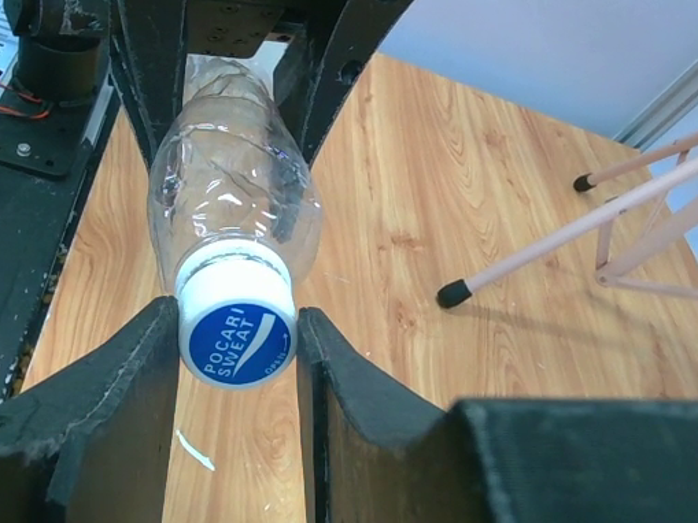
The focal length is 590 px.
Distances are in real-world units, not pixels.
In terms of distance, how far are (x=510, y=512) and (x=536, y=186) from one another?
0.741m

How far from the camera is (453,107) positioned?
762 mm

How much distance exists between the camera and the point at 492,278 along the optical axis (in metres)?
0.519

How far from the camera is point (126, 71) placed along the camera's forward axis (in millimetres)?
196

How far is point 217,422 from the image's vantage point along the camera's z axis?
377 millimetres

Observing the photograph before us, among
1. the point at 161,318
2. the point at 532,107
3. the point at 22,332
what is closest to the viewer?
the point at 161,318

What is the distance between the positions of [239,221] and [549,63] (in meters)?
0.775

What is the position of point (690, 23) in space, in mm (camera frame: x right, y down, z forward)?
(428, -303, 804)

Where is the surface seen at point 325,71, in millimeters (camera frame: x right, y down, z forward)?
(-8, -63, 195)

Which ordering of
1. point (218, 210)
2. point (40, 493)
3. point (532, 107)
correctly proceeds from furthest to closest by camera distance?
point (532, 107) > point (218, 210) > point (40, 493)

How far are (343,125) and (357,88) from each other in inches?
3.16

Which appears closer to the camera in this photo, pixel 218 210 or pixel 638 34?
pixel 218 210

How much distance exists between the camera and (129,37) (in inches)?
6.60

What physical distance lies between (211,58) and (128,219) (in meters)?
0.246

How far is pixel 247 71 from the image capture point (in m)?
0.225

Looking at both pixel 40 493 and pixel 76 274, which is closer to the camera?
pixel 40 493

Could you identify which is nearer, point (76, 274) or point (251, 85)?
point (251, 85)

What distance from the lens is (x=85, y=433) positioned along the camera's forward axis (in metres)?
0.071

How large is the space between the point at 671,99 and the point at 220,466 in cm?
82.3

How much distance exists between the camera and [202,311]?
0.134 metres

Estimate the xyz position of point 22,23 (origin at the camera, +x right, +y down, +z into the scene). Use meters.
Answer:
(-0.228, -0.167, 0.378)

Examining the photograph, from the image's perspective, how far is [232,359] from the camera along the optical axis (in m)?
0.141

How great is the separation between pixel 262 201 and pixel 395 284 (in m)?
0.365
